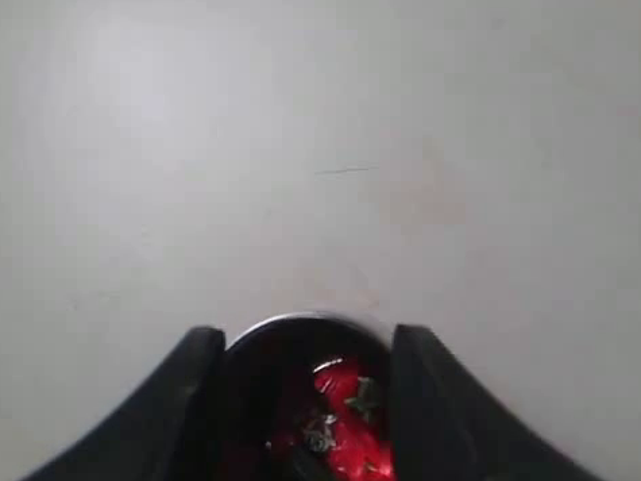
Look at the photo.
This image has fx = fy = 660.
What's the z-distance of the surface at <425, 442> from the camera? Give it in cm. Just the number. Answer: 9.6
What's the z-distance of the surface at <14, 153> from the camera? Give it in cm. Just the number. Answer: 31.2
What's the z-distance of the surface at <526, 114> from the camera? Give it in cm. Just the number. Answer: 26.3
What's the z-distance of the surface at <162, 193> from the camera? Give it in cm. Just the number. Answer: 29.1
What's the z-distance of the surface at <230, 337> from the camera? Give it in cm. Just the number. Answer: 27.1
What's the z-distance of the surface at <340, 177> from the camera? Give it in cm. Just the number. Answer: 27.5
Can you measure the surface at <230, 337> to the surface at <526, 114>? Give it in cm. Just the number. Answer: 14.8
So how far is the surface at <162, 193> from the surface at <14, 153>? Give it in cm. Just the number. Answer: 8.1
